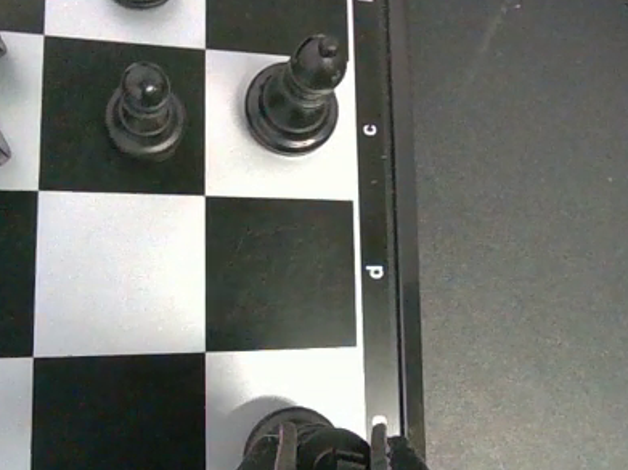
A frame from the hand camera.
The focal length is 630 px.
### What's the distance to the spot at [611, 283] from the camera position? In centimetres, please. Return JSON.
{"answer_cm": 16.8}

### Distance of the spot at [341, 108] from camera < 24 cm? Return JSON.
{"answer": true}

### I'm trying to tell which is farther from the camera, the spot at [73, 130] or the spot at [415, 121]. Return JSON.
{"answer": "spot at [415, 121]"}

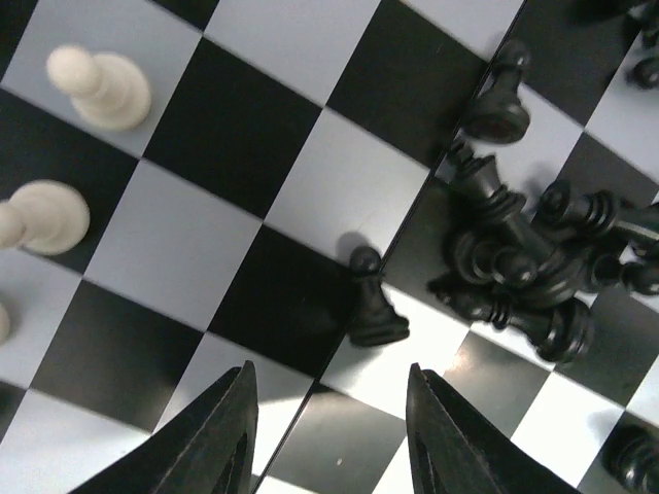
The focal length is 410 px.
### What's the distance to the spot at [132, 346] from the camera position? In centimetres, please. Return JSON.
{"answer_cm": 10.0}

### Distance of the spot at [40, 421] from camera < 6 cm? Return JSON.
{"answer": false}

